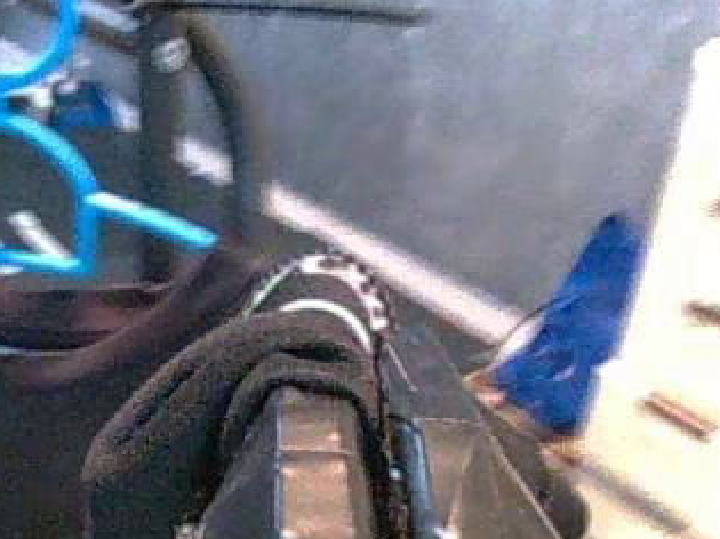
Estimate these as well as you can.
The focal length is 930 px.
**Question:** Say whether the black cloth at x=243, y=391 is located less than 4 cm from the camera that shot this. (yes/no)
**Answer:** No.

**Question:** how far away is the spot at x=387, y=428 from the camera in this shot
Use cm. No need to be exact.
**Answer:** Around 9 cm.

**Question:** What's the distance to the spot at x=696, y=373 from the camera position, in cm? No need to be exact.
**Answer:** It's roughly 119 cm from the lens.

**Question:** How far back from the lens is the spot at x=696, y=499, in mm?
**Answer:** I'd estimate 1192 mm.

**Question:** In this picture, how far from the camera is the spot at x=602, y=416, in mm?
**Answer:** The camera is 1280 mm from the spot at x=602, y=416.

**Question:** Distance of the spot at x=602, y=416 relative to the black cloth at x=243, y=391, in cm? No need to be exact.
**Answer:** Around 125 cm.

